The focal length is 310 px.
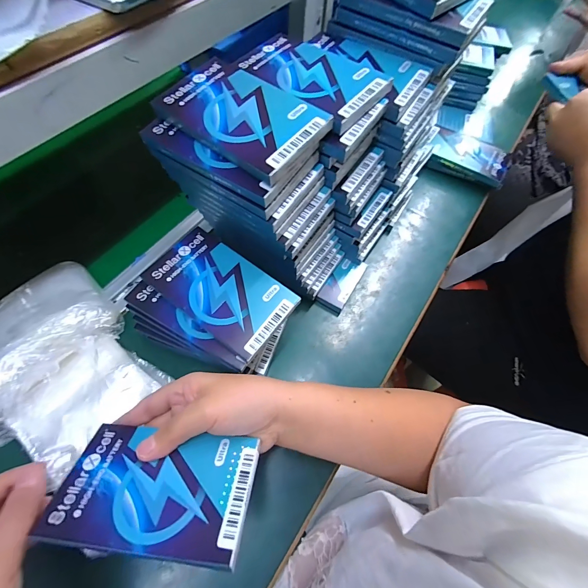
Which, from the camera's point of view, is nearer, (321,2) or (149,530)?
(149,530)

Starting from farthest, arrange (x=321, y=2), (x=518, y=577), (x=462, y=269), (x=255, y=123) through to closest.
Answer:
(x=462, y=269)
(x=321, y=2)
(x=255, y=123)
(x=518, y=577)

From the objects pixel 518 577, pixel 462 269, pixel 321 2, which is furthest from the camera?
pixel 462 269

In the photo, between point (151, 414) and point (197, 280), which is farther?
point (197, 280)

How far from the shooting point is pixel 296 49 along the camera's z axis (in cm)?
29.2

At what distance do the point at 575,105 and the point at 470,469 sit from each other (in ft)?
1.403

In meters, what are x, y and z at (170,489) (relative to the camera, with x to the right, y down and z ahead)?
(-0.085, 0.135, 0.211)

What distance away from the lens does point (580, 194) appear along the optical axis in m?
0.354

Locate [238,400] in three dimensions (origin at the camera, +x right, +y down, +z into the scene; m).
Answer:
(-0.041, 0.079, 0.228)

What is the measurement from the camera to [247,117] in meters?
0.241

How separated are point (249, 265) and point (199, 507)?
0.197 meters

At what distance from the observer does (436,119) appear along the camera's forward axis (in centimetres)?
56.0

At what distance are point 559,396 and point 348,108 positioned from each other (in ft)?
1.699

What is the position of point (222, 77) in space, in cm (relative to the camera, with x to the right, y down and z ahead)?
(-6.2, -18.7, 26.4)

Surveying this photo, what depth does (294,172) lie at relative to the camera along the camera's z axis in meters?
0.248

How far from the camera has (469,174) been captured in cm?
48.4

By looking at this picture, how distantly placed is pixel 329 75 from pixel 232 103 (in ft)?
0.306

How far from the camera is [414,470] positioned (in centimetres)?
26.4

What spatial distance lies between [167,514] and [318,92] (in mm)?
339

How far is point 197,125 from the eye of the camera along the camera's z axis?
242 mm

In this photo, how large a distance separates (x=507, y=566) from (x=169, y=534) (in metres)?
0.186

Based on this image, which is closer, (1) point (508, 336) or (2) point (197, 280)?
(2) point (197, 280)

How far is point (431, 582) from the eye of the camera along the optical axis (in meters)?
0.160
